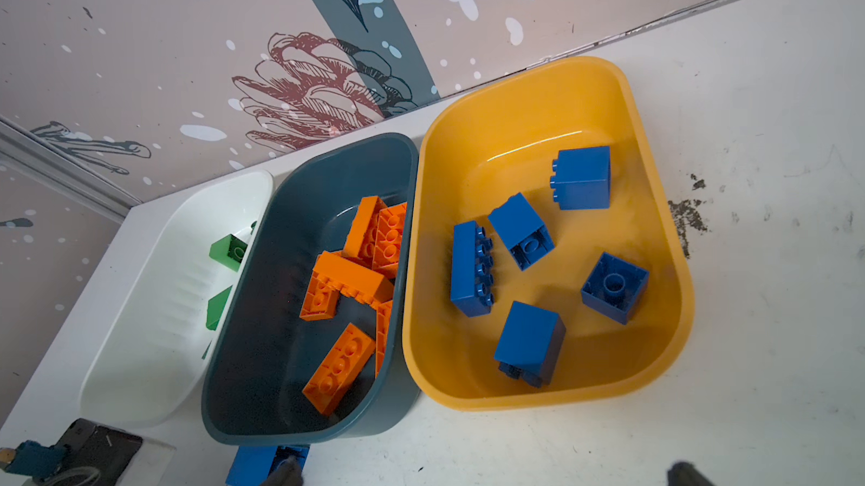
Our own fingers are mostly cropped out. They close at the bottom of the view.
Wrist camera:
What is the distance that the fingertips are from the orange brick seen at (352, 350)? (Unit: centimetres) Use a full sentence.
The straight-line distance between the gripper tips and the orange brick seen at (352, 350) is 24.0 cm.

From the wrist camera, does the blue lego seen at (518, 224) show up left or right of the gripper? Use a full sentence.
Horizontally, the blue lego seen at (518, 224) is offset from the gripper to the right.

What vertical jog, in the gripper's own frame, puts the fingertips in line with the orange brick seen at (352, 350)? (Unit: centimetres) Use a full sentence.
In gripper coordinates, the vertical correction needed to align with the orange brick seen at (352, 350) is 10.6 cm down.

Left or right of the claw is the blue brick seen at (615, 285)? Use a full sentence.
Relative to the gripper, the blue brick seen at (615, 285) is on the right.

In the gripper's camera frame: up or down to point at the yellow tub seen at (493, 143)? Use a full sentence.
For the fingers to point right at the yellow tub, the wrist-cam view says move up.

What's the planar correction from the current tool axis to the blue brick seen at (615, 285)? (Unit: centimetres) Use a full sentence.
To line the gripper up with the blue brick seen at (615, 285) in its own frame, it should move 8.9 cm right and 3.0 cm down.

